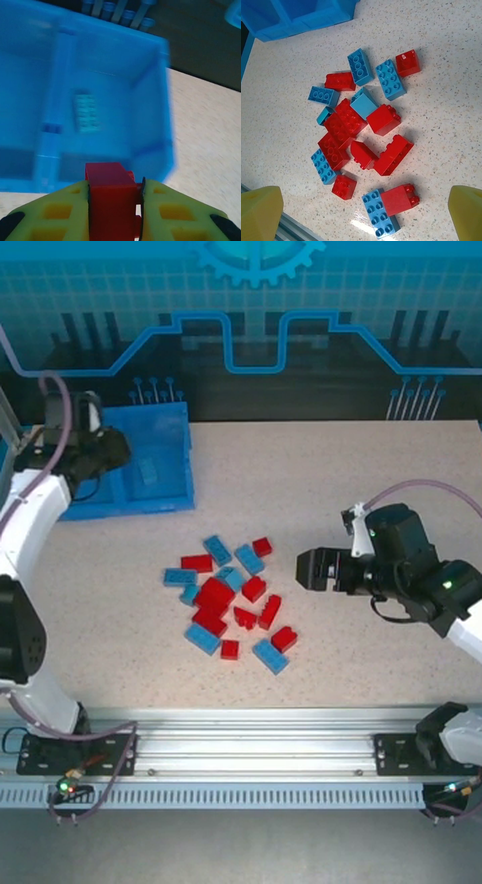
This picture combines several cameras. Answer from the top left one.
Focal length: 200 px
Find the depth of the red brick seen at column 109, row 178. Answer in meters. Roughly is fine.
Around 0.08 m.

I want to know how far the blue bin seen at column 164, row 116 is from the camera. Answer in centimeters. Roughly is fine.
Around 27 cm.

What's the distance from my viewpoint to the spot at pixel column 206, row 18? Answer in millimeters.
Around 337 mm.

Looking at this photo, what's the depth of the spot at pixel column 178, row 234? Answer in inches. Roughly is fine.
Around 2 in.

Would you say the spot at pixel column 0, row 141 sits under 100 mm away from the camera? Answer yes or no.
No.

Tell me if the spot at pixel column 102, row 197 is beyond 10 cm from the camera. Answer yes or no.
No.

